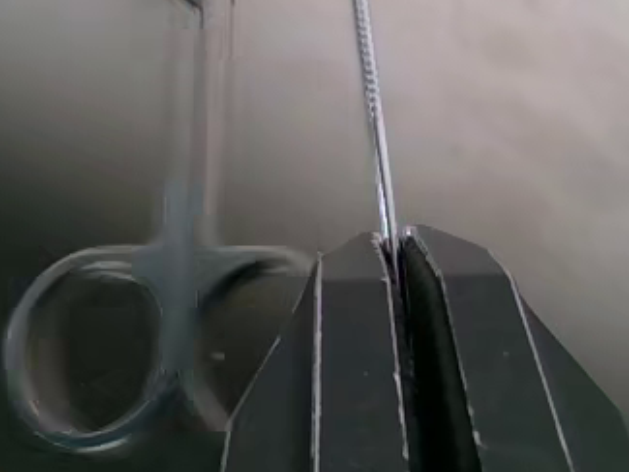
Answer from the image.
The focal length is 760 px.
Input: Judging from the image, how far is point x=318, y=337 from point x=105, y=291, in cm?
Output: My estimate is 4.7 cm.
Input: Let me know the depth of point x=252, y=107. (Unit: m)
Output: Maybe 0.121 m.
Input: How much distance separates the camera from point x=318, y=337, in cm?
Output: The depth is 7.1 cm.
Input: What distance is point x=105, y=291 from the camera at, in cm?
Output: 10.7 cm from the camera.
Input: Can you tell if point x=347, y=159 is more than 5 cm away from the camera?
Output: Yes.
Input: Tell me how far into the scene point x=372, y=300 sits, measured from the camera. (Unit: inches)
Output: Approximately 3.0 in.
